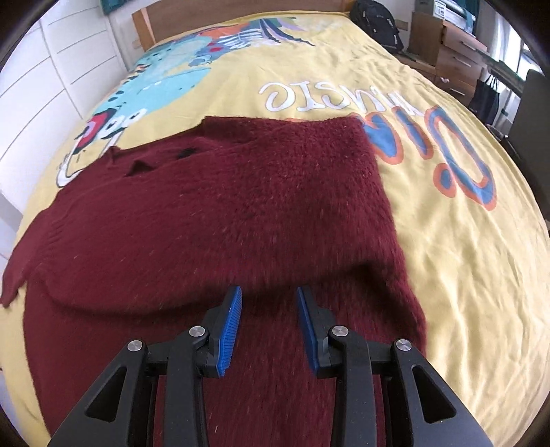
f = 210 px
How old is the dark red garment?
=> I can't tell its age from the photo.
Would the surface at [262, 334] be farther from the viewpoint than the surface at [131, 128]?
=> nope
Which of the surface at [388, 293] and the surface at [115, 192] is at the front, depth-wise?
=> the surface at [388, 293]
Camera-wise, the sweater @ [275, 378] or the surface at [113, 260], which is closer?
=> the sweater @ [275, 378]
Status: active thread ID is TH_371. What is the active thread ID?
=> The active thread ID is TH_371.
what depth is the surface at [196, 101] at
Give it in cm.
=> 30.4 centimeters
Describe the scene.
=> A dark red long-sleeved garment lies partly folded on a yellow sheet with colorful cartoon prints. Black gripper fingers with blue tips reach in from the bottom edge. Behind the sheet are a black bag, wooden drawers and white cabinet-like panels.
